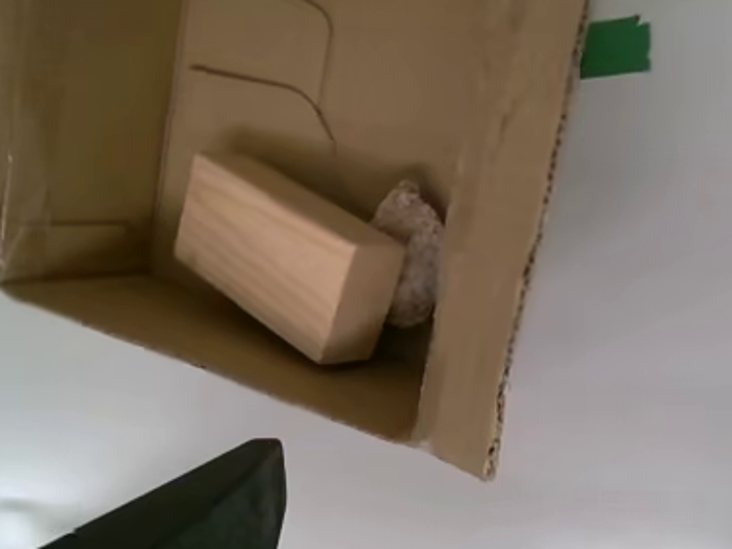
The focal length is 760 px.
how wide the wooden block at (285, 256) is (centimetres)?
Around 6.6 centimetres across.
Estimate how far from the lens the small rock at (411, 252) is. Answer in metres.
Depth: 0.367 metres.
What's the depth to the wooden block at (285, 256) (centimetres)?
It's 35.3 centimetres away.
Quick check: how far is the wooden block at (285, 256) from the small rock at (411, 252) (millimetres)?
60 millimetres or so.
